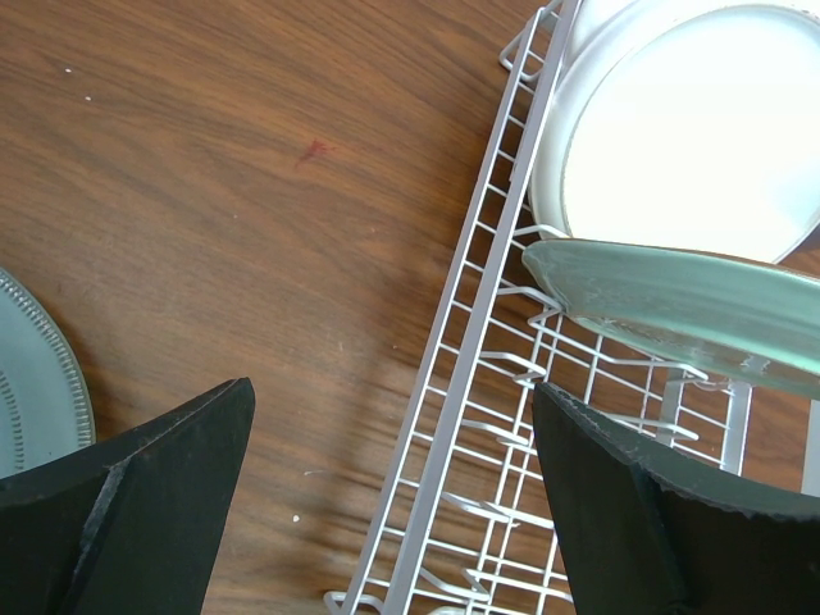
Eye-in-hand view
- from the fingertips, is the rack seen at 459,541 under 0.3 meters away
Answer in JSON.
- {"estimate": true}
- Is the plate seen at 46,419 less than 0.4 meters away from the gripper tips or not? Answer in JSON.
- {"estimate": true}
